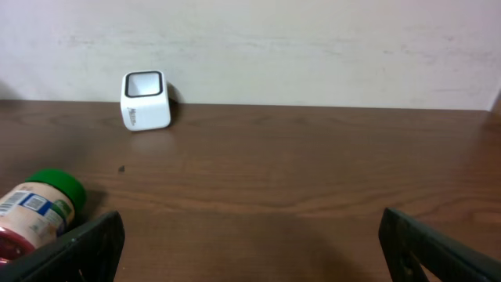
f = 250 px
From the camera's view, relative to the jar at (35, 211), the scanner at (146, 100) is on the right.
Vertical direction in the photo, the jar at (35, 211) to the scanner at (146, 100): up.
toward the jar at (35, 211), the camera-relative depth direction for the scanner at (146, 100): closer
